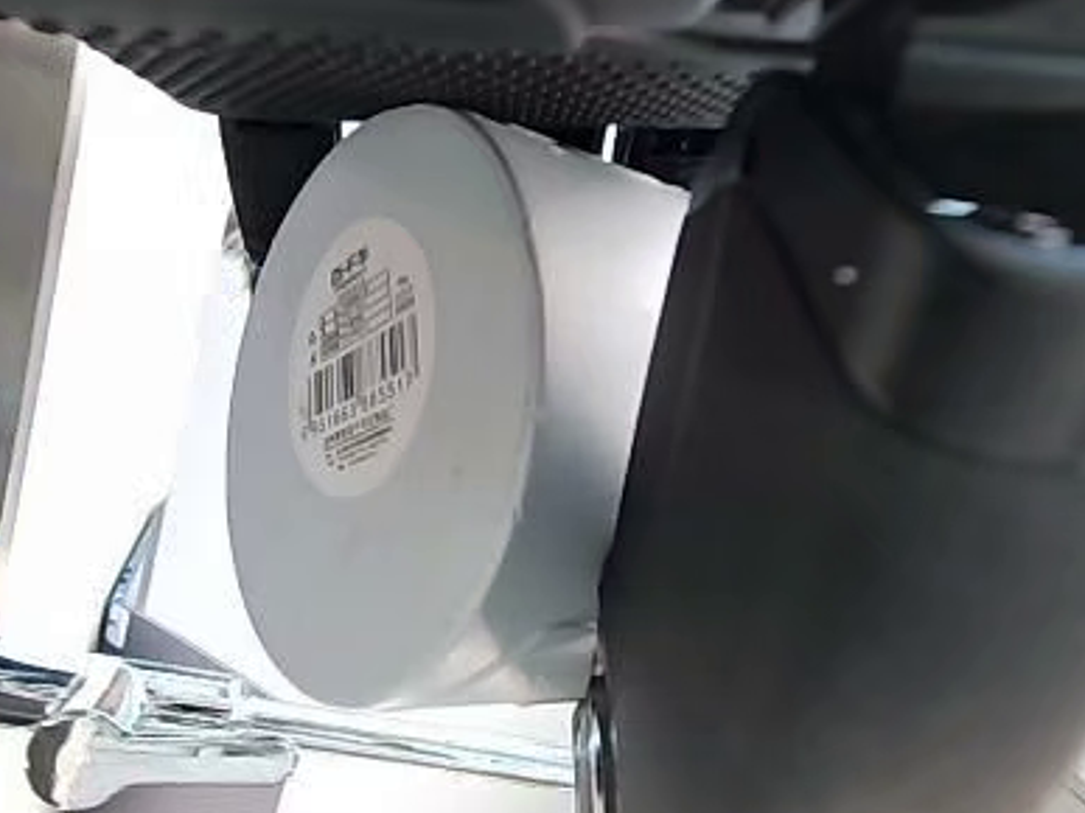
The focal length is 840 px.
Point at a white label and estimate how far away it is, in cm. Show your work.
Pixel: (363, 346)
Edge pixels: (361, 222), (361, 492)
Size in the image = 492 - 222 = 270 px
Real size: about 3.0 cm
Depth = focal length * real size / size in the image = 840 * 3.0 / 270 = 9.3 cm
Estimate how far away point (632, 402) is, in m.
0.073
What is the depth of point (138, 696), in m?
0.374
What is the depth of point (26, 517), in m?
0.394
